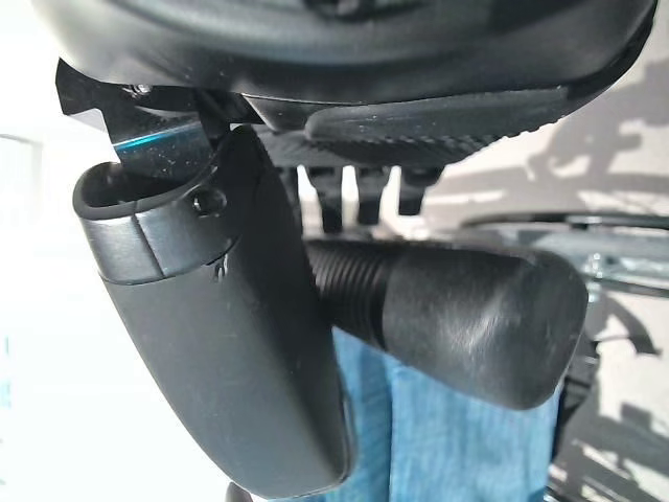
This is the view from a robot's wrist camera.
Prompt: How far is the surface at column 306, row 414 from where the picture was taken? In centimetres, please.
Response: 7.8

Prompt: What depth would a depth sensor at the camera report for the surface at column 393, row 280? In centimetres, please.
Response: 7.5

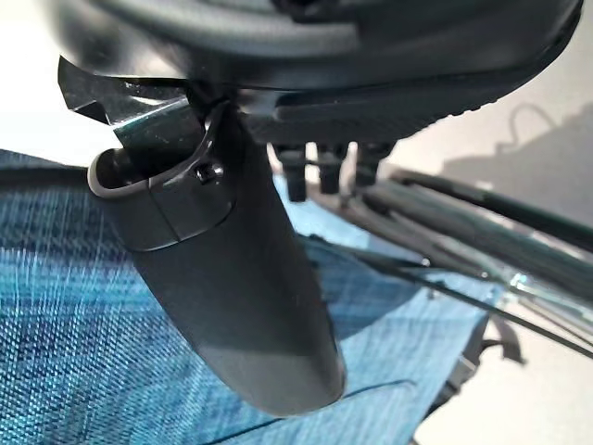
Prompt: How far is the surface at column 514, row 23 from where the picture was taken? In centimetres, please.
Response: 4.5

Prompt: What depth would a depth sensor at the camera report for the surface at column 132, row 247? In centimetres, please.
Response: 6.3

